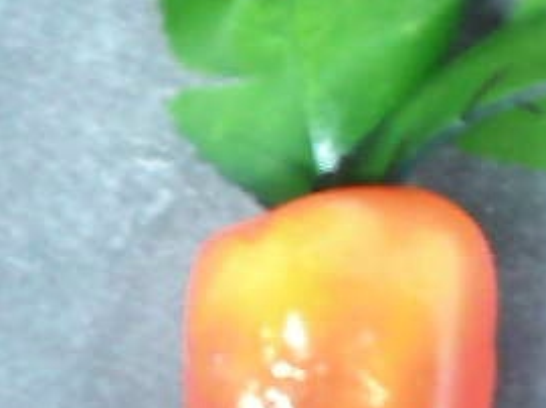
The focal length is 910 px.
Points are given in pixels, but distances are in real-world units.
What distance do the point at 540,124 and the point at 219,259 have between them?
0.06 meters

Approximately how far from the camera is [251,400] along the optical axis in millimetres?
100

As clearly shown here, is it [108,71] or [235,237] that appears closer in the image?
[235,237]

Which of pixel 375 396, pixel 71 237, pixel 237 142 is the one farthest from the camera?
pixel 71 237

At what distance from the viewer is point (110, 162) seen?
0.493ft

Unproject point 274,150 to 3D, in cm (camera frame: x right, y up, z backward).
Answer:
(0.0, 0.7, -11.6)

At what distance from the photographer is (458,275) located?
0.333ft

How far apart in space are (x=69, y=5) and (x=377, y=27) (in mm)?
63

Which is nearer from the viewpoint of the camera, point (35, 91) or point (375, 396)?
point (375, 396)

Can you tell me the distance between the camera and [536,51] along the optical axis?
0.372 ft

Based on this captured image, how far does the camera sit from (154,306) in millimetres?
143

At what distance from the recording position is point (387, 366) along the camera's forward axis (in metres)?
0.10

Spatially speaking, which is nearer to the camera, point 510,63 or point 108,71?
point 510,63

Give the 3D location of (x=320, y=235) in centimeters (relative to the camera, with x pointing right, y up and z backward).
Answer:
(0.5, -0.3, -10.1)

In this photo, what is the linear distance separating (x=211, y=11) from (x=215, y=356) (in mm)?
51

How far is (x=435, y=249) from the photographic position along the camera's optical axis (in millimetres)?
101

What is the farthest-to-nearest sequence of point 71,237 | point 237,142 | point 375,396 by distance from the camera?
point 71,237 → point 237,142 → point 375,396

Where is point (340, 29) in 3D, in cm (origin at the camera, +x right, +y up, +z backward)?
(0.9, 2.2, -12.1)

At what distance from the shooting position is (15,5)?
0.525 ft

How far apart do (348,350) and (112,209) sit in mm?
63

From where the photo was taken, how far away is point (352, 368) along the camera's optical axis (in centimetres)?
9.7
